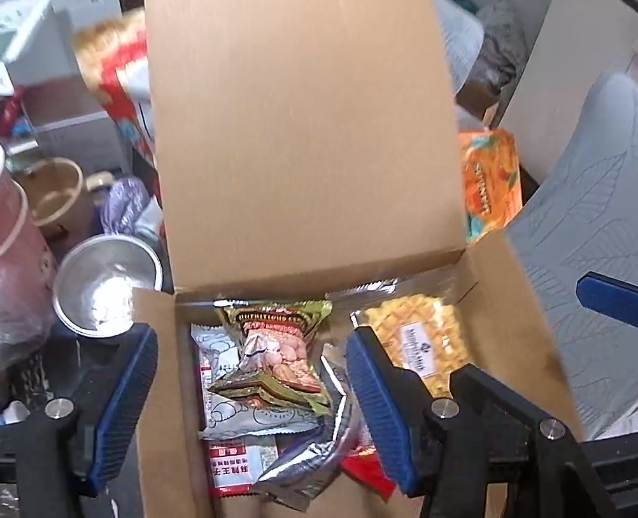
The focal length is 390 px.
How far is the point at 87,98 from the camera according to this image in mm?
296

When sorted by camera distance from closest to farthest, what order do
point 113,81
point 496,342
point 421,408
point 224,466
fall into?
point 421,408
point 113,81
point 224,466
point 496,342

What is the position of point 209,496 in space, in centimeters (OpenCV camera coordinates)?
(-7.3, 17.9, 24.6)

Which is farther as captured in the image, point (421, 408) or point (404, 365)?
point (404, 365)

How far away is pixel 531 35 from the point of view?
4.625ft

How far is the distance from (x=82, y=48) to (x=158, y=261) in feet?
0.579

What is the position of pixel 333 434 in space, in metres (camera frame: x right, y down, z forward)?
(0.013, 0.119, 0.248)

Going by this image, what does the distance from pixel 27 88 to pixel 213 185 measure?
21.6 centimetres

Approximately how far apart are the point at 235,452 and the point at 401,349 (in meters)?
0.144

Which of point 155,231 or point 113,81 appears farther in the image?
point 155,231

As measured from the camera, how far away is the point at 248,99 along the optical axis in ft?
0.781

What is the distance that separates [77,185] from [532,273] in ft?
1.999

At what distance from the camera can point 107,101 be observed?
0.223 m

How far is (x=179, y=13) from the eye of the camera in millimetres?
215

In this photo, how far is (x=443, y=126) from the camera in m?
0.279

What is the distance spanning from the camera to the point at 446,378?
0.269 m

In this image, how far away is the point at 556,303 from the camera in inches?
20.44
